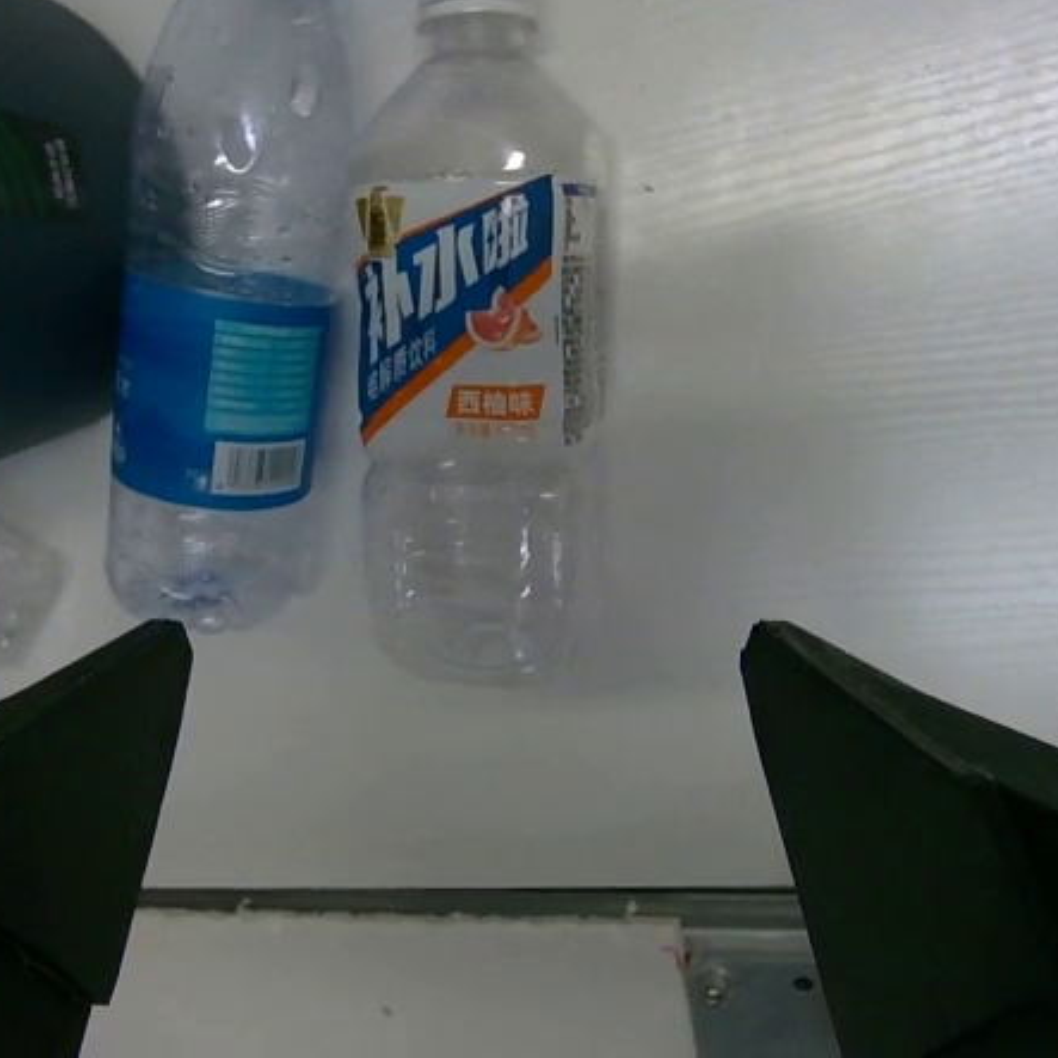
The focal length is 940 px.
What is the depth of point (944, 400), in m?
0.270
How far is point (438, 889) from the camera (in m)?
0.365
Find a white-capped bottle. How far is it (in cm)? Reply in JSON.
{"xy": [481, 163], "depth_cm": 22.9}
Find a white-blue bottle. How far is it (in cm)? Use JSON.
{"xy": [242, 137], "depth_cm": 25.6}
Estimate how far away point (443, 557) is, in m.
0.263
